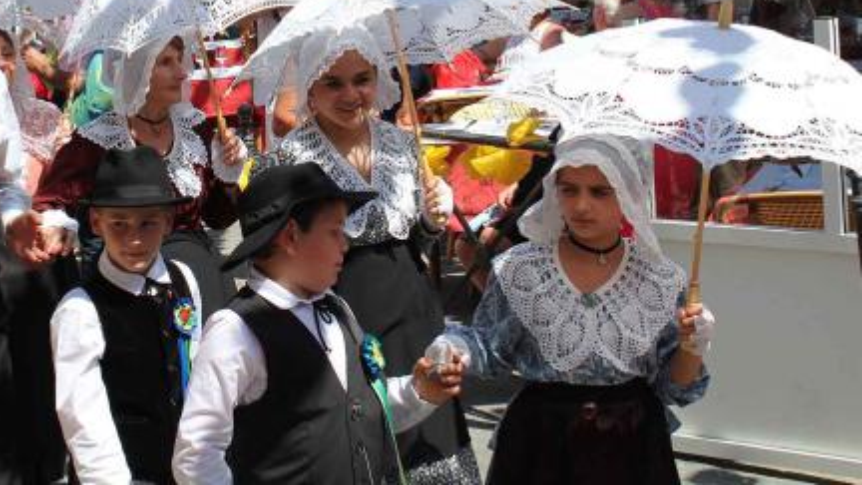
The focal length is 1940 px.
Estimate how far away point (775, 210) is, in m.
6.715
